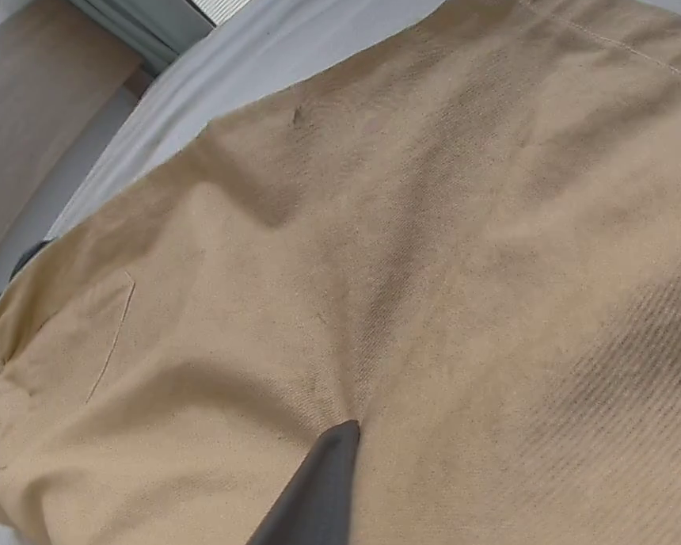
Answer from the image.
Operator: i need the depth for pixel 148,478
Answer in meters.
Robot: 0.115 meters
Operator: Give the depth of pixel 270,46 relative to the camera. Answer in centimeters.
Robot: 40.4 centimeters
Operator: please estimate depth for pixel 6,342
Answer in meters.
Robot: 0.253 meters
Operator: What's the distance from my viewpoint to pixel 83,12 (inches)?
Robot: 39.5 inches
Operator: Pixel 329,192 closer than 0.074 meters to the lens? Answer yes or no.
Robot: no
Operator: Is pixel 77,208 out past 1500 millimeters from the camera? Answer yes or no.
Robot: no
